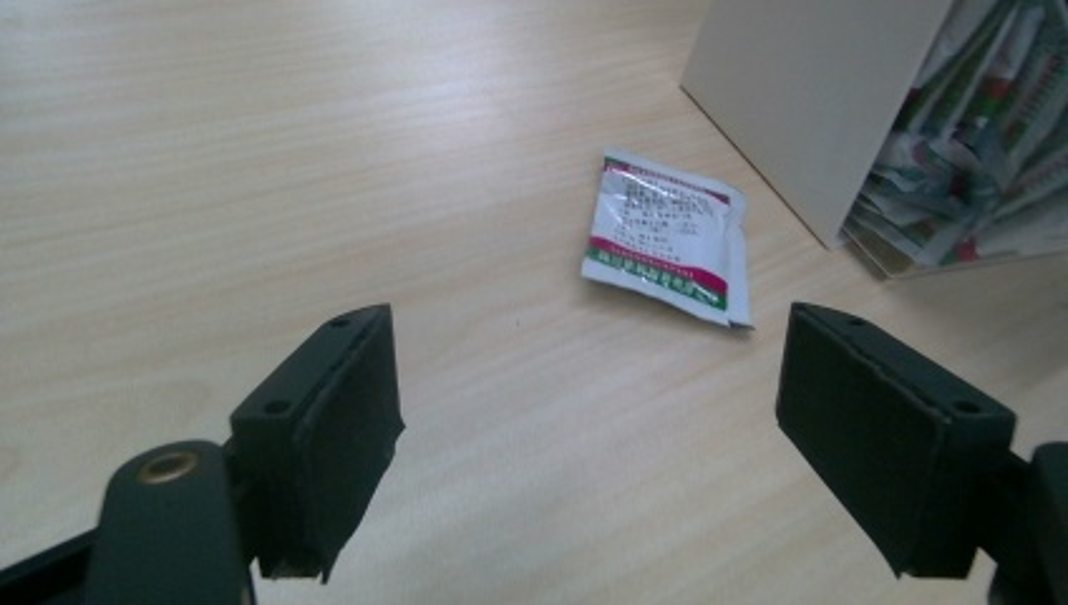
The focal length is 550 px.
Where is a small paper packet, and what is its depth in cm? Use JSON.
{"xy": [666, 250], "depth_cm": 22.0}
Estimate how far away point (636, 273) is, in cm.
20.8
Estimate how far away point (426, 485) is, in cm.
16.5
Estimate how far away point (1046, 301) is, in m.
0.246
